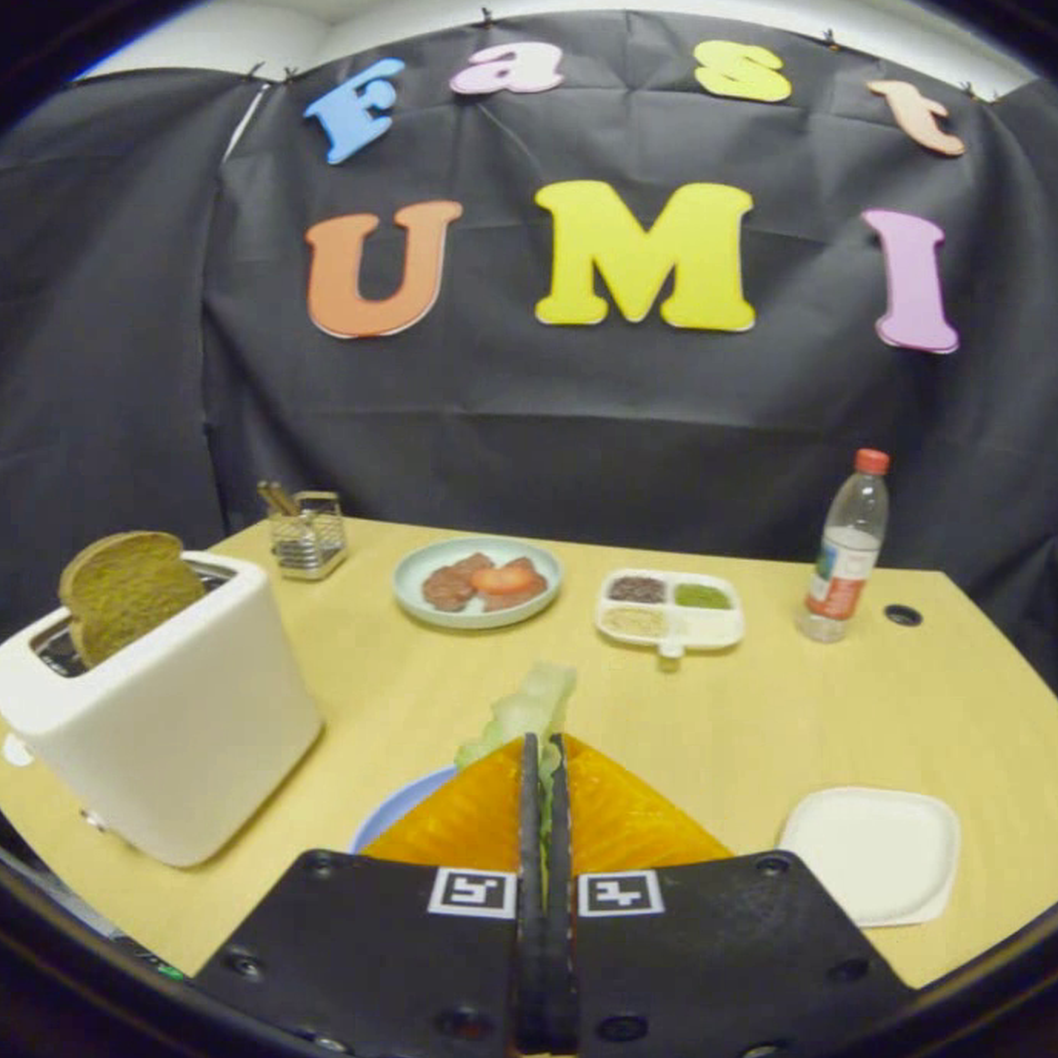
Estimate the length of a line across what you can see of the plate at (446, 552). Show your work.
Physical size ≈ 20.7 cm
Edge pixels: (392, 582), (560, 582)
Size in the image = 560 − 392 = 168 px
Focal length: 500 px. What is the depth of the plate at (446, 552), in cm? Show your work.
Depth = focal length × physical size / size in the image = 500 × 20.7 / 168 = 61.6 cm
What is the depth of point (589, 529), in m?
0.86
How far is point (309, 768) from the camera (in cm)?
29.6
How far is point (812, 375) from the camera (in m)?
0.72
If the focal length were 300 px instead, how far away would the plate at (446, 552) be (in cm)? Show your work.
Depth = focal length × physical size / size in the image = 300 × 20.7 / 168 = 37.0 cm
